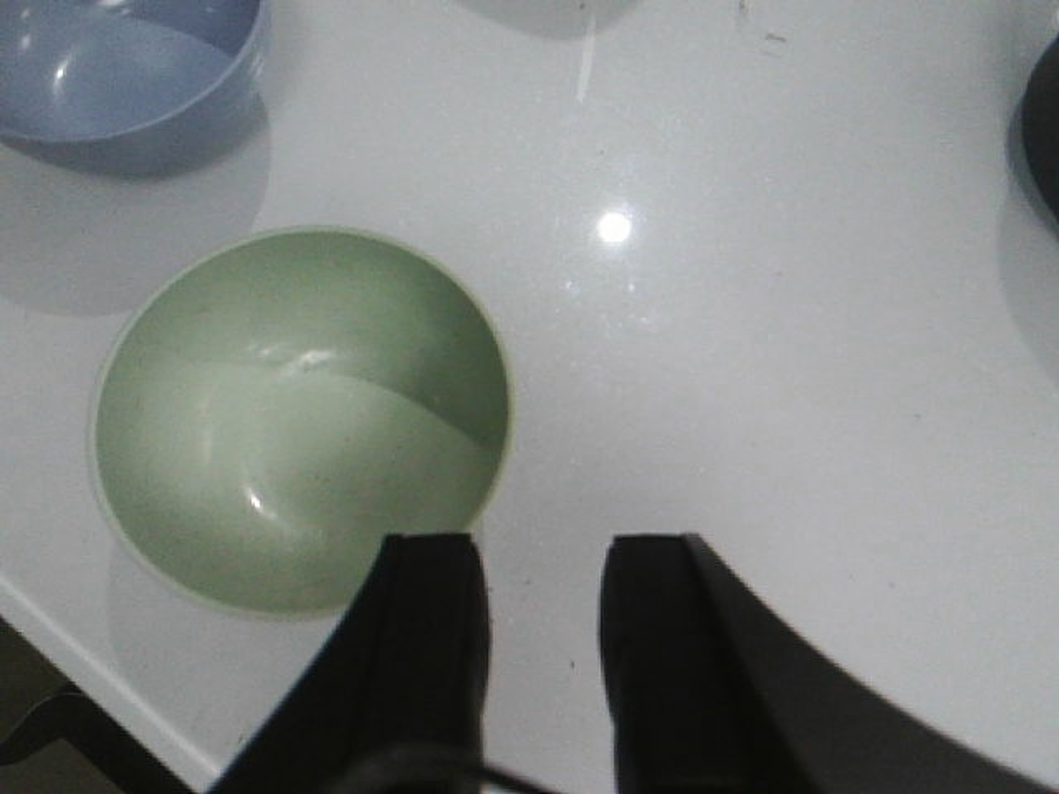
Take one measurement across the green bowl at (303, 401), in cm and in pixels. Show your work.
True span ≈ 12.8 cm
Opposite edges: (118, 528), (476, 308)
Span in the image = √((476 − 118)² + (528 − 308)²) = 420 px
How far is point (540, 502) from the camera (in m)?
0.312
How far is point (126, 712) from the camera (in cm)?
28.3
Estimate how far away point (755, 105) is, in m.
0.381
